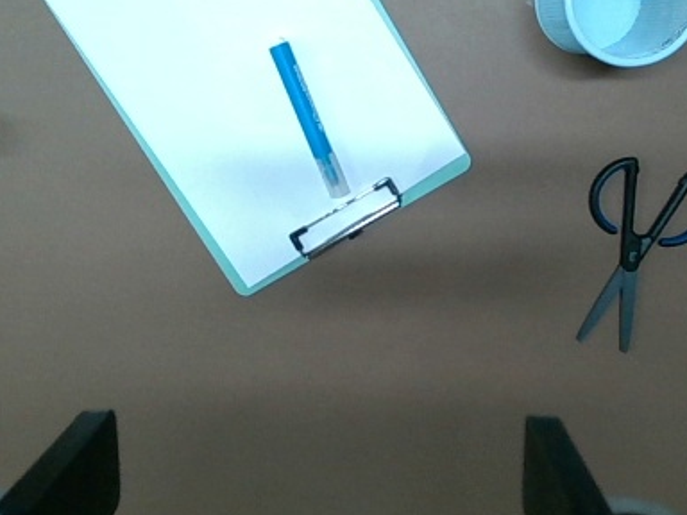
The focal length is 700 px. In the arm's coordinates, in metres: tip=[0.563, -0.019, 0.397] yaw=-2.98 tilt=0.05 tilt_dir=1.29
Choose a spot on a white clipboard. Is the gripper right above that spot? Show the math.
White clipboard: at (247, 50)
Going straight down, the gripper lands at: (365, 176)
Error right in the picture ≈ -0.090 m
Error up in the picture ≈ 0.100 m
Picture right, in the arm's axes = (cos(yaw), sin(yaw)) = (cos(-2.98), sin(-2.98)) = (-0.987, -0.161)
Picture up, in the arm's axes = (-sin(yaw), cos(yaw)) = (0.161, -0.987)
Move = error right × picture right + error up × picture up = -0.090 × (-0.987, -0.161) + 0.100 × (0.161, -0.987) = (0.105, -0.084) m
Target = tip + move = (0.563, -0.019) + (0.105, -0.084) = (0.668, -0.103) m
Length of the move = √(0.105² + (-0.084)²) = 0.134 m
Lined up (within 0.02 m)? 0.134 ≥ 0.02, so no
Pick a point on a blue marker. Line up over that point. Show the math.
Blue marker: at (306, 120)
Going straight down, the gripper lands at: (365, 176)
Error right in the picture ≈ -0.044 m
Error up in the picture ≈ 0.046 m
Picture right, in the arm's axes = (cos(yaw), sin(yaw)) = (cos(-2.98), sin(-2.98)) = (-0.987, -0.161)
Picture up, in the arm's axes = (-sin(yaw), cos(yaw)) = (0.161, -0.987)
Move = error right × picture right + error up × picture up = -0.044 × (-0.987, -0.161) + 0.046 × (0.161, -0.987) = (0.051, -0.038) m
Target = tip + move = (0.563, -0.019) + (0.051, -0.038) = (0.614, -0.057) m
Length of the move = √(0.051² + (-0.038)²) = 0.064 m
Lined up already (within 0.02 m)? 0.064 ≥ 0.02, so no
